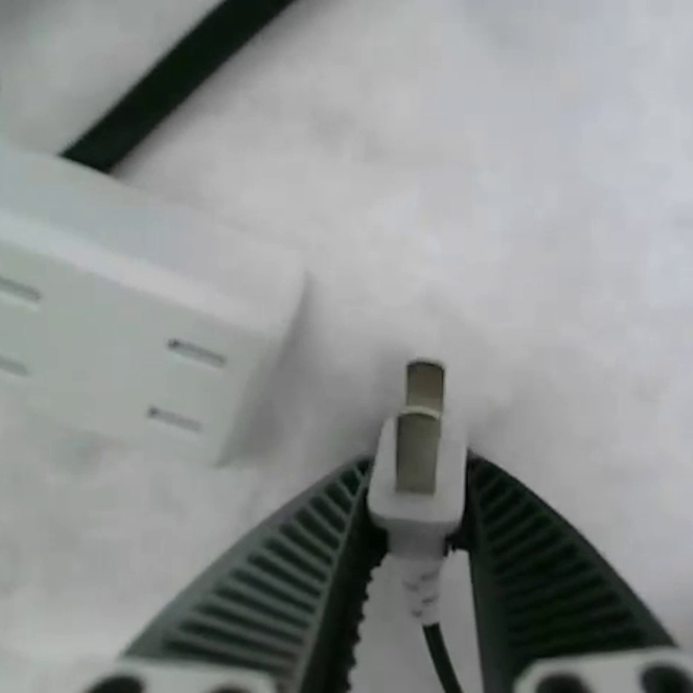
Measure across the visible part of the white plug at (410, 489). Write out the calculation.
Actual size ≈ 1.6 cm
Edge pixels: (372, 482), (464, 501)
Size in the image = √((464 − 372)² + (501 − 482)²) = 94 px
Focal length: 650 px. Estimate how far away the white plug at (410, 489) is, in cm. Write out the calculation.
Distance from the camera = focal length × actual size / size in the image = 650 × 1.6 / 94 = 11.1 cm
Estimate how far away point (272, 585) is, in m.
0.087
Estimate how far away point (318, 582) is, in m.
0.089
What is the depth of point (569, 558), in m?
0.095
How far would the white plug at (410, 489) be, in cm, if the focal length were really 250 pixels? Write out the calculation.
Distance from the camera = focal length × actual size / size in the image = 250 × 1.6 / 94 = 4.3 cm
